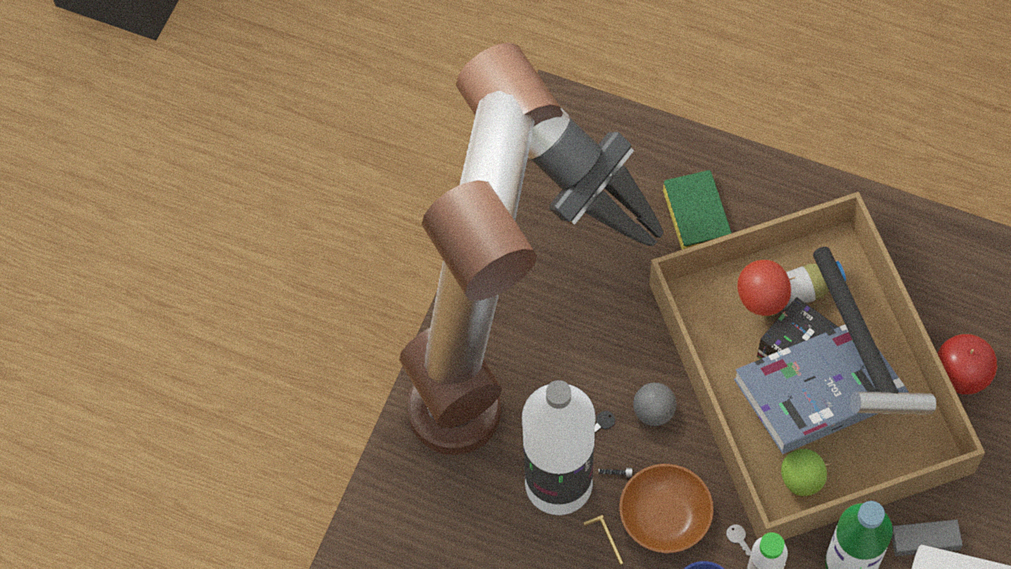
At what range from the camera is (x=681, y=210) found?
2.83m

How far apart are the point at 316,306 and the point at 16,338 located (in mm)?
559

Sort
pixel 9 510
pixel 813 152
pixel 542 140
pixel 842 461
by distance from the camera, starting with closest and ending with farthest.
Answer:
pixel 542 140 < pixel 842 461 < pixel 9 510 < pixel 813 152

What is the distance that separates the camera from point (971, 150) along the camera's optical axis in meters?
3.95

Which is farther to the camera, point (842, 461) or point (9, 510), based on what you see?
point (9, 510)

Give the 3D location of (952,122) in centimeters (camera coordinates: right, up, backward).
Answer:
(86.4, 31.2, -397.9)

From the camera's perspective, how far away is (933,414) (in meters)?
2.72

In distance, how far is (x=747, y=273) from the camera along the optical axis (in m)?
2.69

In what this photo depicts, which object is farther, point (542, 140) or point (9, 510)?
point (9, 510)

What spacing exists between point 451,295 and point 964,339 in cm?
73.2

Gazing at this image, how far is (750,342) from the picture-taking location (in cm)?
277.1

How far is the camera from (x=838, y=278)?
2722 millimetres

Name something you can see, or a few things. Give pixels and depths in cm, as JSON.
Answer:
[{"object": "key", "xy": [738, 537], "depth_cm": 265.3}, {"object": "bowl", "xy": [666, 508], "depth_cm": 267.2}]

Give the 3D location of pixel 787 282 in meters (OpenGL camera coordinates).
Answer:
(0.368, 0.003, -2.689)

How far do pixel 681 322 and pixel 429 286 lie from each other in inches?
47.60

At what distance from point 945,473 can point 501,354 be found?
0.60m

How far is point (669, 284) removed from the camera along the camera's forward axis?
281.2 cm

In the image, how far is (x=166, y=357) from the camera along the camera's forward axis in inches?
149.87
